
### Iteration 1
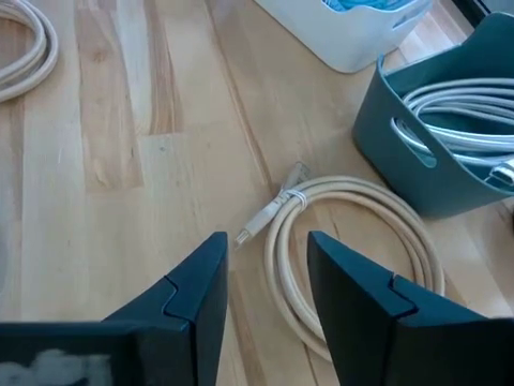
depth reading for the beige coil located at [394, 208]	0.29 m

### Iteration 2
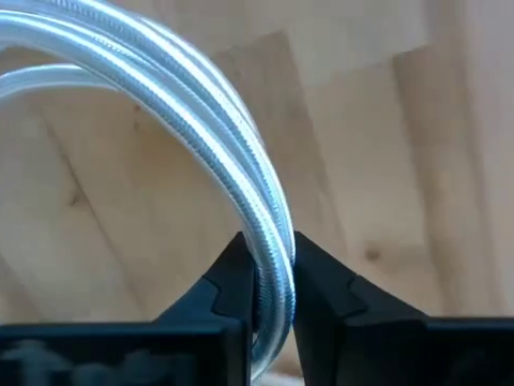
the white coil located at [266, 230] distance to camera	0.08 m
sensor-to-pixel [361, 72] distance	0.12 m
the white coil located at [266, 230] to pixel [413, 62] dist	0.08 m

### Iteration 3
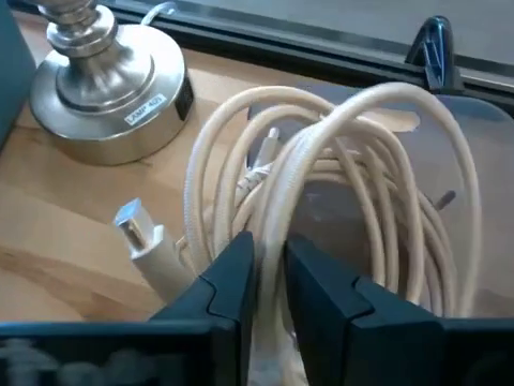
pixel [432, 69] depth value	0.28 m

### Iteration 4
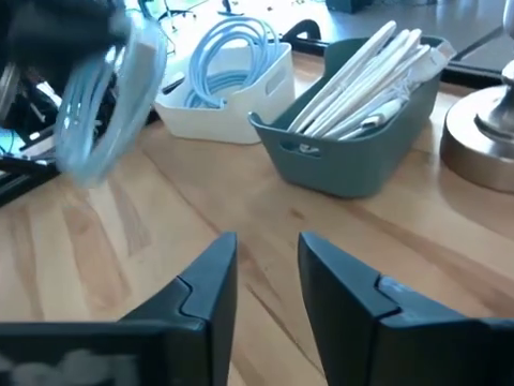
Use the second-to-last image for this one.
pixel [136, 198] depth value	0.26 m
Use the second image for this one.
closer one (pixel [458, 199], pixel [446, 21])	Pixel [446, 21]
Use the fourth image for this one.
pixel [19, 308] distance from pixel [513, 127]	0.50 m
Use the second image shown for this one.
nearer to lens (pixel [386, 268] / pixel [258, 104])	Pixel [258, 104]
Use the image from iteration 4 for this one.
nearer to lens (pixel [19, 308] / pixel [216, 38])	Pixel [19, 308]
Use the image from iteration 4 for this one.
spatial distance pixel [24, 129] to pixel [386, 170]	0.31 m
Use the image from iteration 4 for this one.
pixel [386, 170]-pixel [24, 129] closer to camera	Pixel [24, 129]
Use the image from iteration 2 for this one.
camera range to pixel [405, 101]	0.12 m
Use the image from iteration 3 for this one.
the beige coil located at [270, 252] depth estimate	0.10 m
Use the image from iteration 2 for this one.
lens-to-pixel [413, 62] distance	0.12 m
